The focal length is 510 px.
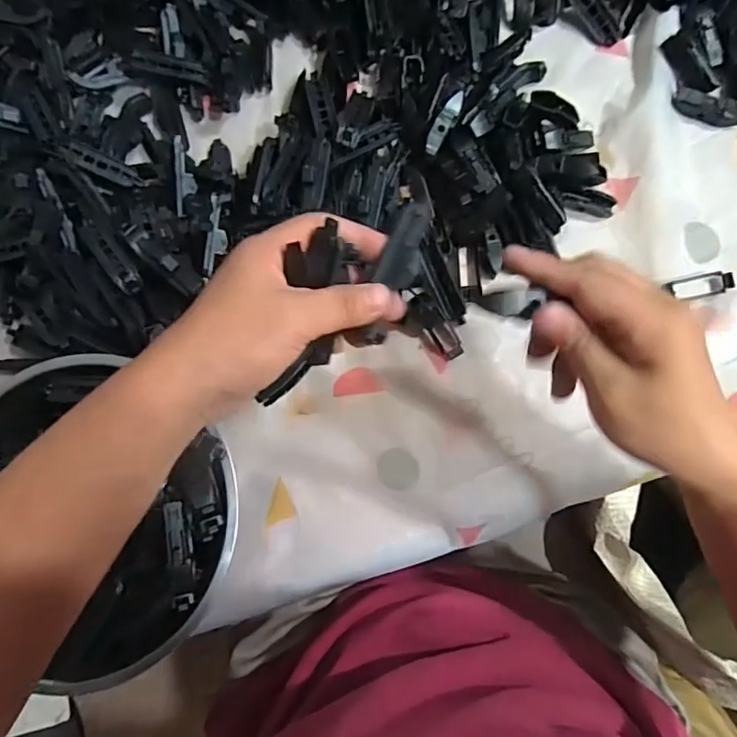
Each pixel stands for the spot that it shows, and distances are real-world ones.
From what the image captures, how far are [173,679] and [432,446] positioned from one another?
0.87 m

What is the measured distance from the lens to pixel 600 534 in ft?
1.32

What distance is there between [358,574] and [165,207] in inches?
12.56

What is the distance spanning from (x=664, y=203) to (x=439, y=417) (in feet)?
0.77

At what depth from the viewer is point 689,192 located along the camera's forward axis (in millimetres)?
388

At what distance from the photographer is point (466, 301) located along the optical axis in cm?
38.8

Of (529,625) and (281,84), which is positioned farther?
(281,84)

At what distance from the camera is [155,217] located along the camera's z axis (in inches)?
15.39

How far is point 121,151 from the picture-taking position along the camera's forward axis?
0.41m

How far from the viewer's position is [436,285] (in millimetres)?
389

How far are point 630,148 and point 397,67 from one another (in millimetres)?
193

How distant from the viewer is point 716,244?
1.262 ft

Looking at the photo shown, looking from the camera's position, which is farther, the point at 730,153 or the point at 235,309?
the point at 730,153

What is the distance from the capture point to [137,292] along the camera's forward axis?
37.9 centimetres

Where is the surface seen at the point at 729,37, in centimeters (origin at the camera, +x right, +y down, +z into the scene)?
(28.0, -25.6, 39.6)

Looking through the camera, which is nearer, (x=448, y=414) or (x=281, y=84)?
(x=448, y=414)

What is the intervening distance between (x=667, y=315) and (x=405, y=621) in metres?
0.27

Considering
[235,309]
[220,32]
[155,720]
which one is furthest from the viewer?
[155,720]

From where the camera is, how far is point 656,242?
387 mm

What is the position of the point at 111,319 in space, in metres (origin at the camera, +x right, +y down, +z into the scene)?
(-0.187, -0.036, 0.372)

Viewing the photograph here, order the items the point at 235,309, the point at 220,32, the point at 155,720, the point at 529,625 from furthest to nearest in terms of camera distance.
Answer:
the point at 155,720
the point at 220,32
the point at 529,625
the point at 235,309

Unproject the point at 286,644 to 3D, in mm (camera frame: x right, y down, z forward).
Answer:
(-69, 232, 429)

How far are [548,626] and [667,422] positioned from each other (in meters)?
0.24
